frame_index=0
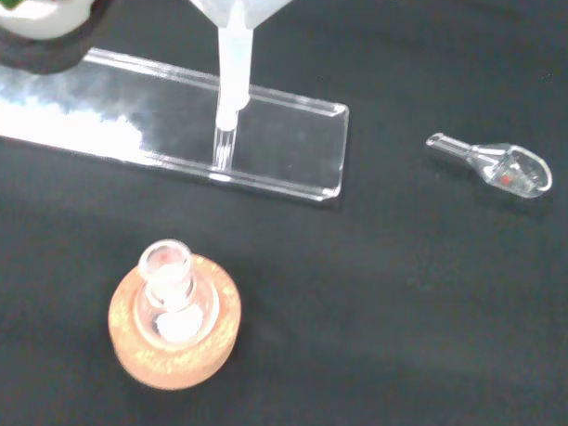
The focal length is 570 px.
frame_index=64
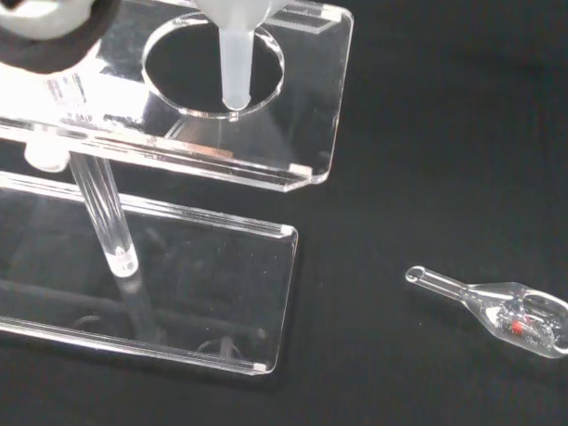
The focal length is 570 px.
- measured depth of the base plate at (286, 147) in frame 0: 466 millimeters.
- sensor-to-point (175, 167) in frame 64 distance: 174 millimeters.
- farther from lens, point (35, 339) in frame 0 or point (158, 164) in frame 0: Point (158, 164) in frame 0.
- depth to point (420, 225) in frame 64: 383 millimeters.
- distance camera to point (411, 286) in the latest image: 359 millimeters.
